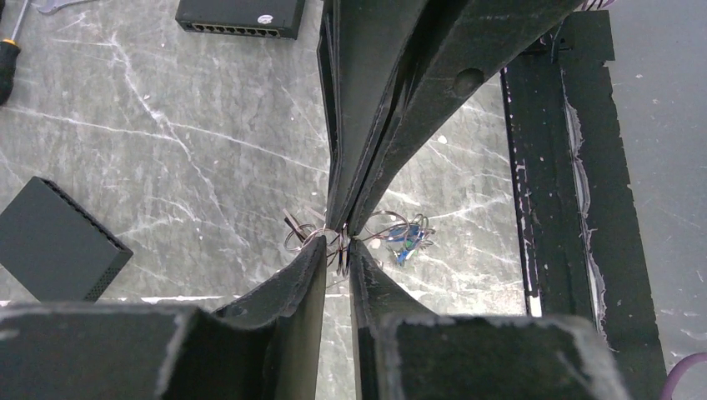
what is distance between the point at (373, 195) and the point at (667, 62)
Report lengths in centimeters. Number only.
46.8

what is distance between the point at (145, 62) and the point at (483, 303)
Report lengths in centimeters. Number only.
52.4

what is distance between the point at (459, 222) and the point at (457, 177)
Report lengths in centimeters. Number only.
5.1

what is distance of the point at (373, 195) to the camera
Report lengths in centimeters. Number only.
12.9

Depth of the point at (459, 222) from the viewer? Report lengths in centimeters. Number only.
39.7

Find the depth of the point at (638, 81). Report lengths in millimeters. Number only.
401

